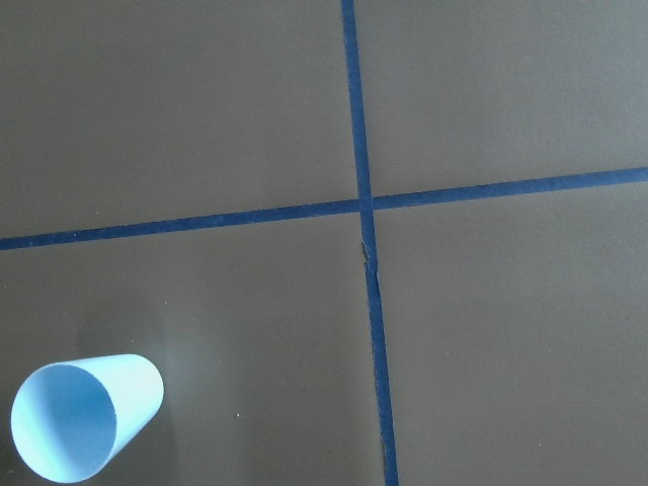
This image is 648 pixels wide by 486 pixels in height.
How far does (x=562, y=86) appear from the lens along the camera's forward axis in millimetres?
348

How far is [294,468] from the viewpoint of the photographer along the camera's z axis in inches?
14.37

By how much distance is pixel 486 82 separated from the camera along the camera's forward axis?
1.164 feet

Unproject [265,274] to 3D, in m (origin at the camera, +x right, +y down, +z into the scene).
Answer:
(-0.047, 0.027, 0.373)

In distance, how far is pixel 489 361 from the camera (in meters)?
0.35

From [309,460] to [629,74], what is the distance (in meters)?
0.38

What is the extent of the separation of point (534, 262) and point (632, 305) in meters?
0.07

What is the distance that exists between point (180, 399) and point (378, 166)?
24.5 cm

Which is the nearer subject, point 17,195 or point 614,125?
point 614,125

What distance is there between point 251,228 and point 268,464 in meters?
0.19

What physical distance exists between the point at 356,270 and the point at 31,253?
0.912 ft

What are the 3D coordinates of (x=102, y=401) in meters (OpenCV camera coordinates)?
(-0.181, 0.131, 0.381)

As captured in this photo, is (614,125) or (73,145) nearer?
(614,125)

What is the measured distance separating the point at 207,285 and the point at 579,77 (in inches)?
12.84

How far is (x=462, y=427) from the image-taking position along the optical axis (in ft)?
1.15

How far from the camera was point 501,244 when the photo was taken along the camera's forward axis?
1.148ft

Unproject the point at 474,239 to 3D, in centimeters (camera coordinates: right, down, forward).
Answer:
(11.2, -0.2, 35.2)

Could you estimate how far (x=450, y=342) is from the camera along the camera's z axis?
35.2cm

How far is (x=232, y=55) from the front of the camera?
382 millimetres

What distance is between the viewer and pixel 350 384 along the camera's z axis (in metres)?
0.36
